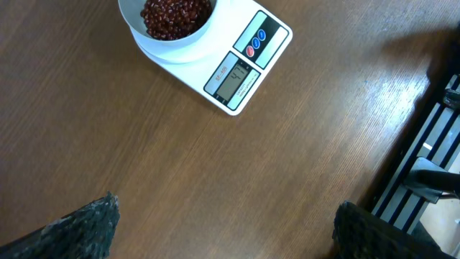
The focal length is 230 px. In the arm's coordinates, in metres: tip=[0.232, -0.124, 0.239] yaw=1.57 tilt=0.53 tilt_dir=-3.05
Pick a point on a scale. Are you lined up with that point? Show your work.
Scale: pixel (221, 61)
Spot straight below the gripper: (239, 164)
Offset right in the image: about -0.027 m
Offset up in the image: about 0.146 m
Image right, in the arm's axes = (cos(yaw), sin(yaw)) = (cos(1.57), sin(1.57)) = (0.001, 1.000)
Image up, in the arm's axes = (-sin(yaw), cos(yaw)) = (-1.000, 0.001)
Move = offset right * image right + offset up * image up = -0.027 * (0.001, 1.000) + 0.146 * (-1.000, 0.001) = (-0.146, -0.027) m
Goal = tip + move = (0.232, -0.124) + (-0.146, -0.027) = (0.086, -0.151) m
Length of the move = sqrt((-0.146)^2 + (-0.027)^2) = 0.148 m
Lined up (within 0.02 m)? 0.148 >= 0.02, so no
